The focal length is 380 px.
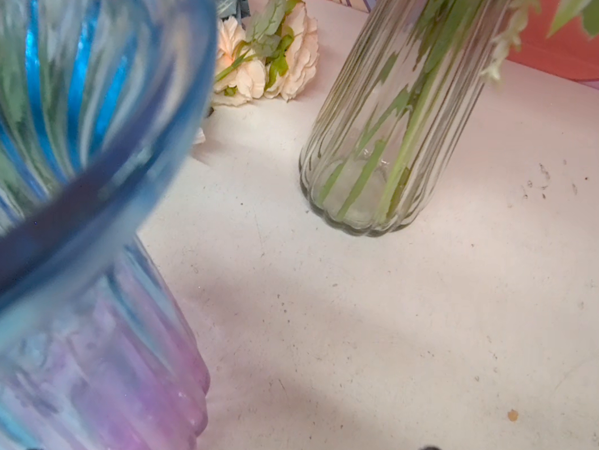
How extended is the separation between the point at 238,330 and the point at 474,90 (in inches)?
7.59

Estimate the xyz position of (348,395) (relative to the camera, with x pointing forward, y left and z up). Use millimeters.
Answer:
(244, -29, -101)

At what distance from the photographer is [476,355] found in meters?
0.28

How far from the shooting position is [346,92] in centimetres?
25.6

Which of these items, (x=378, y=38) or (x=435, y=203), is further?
(x=435, y=203)

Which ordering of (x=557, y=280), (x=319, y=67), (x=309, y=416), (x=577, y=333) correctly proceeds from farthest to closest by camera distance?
1. (x=319, y=67)
2. (x=557, y=280)
3. (x=577, y=333)
4. (x=309, y=416)

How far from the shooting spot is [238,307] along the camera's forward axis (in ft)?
0.85

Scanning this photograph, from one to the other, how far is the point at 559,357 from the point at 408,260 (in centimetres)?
11.3

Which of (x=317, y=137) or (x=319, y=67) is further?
(x=319, y=67)

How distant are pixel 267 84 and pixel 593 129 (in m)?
0.33

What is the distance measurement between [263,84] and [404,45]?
0.17 m

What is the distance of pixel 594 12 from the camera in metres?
0.11

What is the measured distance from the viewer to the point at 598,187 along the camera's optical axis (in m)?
0.40

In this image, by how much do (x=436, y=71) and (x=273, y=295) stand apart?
15.9 cm

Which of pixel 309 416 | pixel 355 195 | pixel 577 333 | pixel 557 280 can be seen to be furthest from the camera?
pixel 557 280

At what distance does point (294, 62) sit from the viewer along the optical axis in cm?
34.8

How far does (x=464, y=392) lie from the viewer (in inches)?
10.37

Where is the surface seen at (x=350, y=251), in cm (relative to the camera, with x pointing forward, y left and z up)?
(30.4, -3.6, -2.0)

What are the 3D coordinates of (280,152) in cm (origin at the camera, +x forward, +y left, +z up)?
(34.6, 2.0, 6.0)

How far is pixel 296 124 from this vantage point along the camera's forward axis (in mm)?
370

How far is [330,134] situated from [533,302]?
0.630 ft

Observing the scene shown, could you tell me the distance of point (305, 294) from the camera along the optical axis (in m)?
0.28

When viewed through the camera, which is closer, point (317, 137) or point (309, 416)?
point (309, 416)
